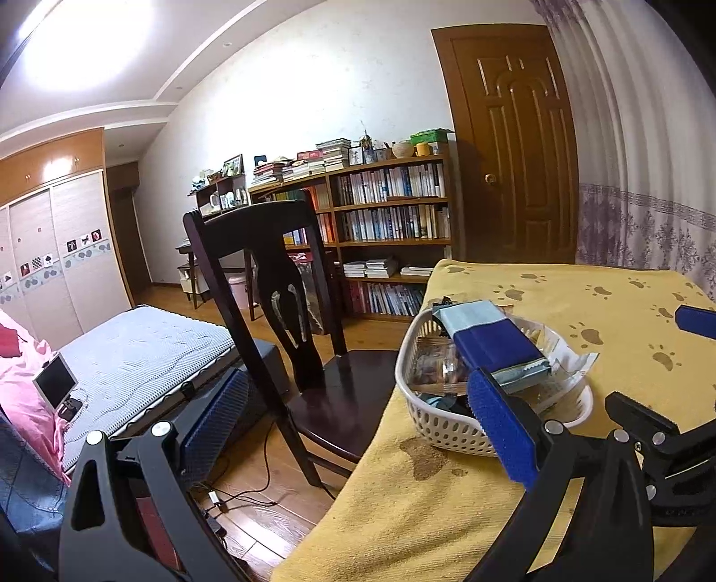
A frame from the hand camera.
**Question:** camera to the spot at (335,355) distance pls
**Answer:** 0.90 m

**Question:** For this image, is the spot at (546,350) less than 0.5 m away from the camera? Write 1 for yes and 0 for no.
**Answer:** 1

**Question:** What's the range from the camera to the spot at (420,186)?
**Answer:** 1.60 m

**Question:** From the camera's point of view, is the spot at (431,183) more than 2 m away? Write 1 for yes and 0 for no.
**Answer:** 0

